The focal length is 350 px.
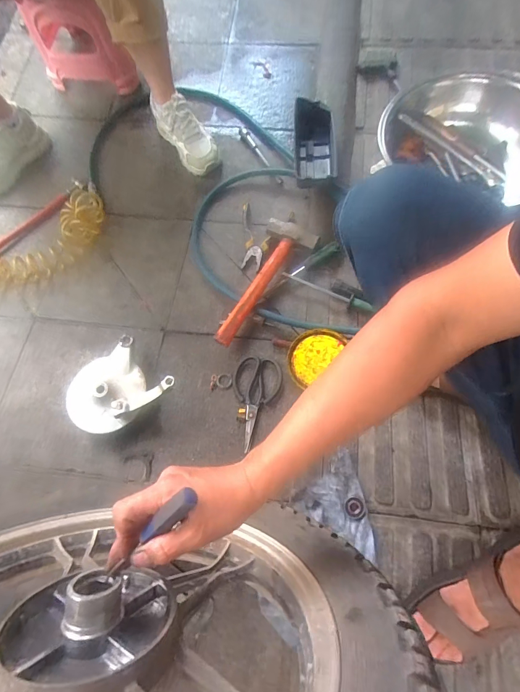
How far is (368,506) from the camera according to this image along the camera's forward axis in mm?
582

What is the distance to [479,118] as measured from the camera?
798 millimetres

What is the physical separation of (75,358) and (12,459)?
0.216 meters

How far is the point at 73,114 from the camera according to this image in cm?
98.0

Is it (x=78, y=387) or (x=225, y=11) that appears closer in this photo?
(x=78, y=387)

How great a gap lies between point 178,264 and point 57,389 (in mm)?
370

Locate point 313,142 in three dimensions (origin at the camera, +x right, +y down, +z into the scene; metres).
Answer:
(0.130, -0.495, 0.847)

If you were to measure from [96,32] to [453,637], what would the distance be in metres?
1.404

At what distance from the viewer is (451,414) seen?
2.073ft

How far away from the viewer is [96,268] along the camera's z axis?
79.7cm

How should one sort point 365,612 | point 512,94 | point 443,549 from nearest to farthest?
point 365,612, point 443,549, point 512,94

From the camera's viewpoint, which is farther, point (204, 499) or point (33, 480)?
point (33, 480)

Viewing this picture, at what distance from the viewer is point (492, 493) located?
57.6cm

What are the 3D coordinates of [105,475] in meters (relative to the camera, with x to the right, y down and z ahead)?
(-0.283, 0.238, 0.637)

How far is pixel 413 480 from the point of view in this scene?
0.592 m

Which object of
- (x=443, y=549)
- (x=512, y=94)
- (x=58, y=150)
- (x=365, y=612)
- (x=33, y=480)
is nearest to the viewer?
(x=365, y=612)

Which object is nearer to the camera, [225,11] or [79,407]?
[79,407]

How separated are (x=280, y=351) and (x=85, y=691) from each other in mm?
540

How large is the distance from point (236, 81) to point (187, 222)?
45.2cm

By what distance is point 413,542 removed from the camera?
55.6 centimetres

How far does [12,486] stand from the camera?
2.061 feet

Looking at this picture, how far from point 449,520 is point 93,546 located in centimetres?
54.4

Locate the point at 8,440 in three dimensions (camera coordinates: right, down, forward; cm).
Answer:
(-48.4, 18.2, 67.0)
